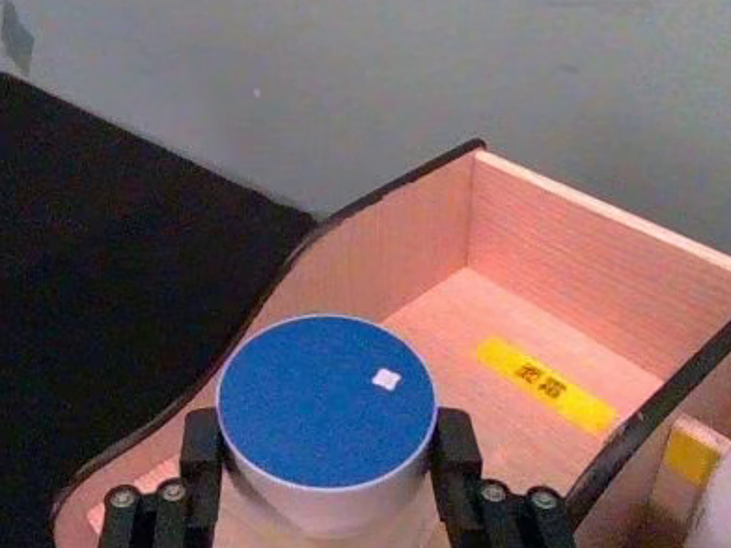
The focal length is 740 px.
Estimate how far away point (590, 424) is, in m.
0.23
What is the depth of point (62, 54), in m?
0.65
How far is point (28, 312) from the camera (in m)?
0.43
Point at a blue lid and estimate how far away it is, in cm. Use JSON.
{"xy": [325, 399], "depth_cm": 15.4}
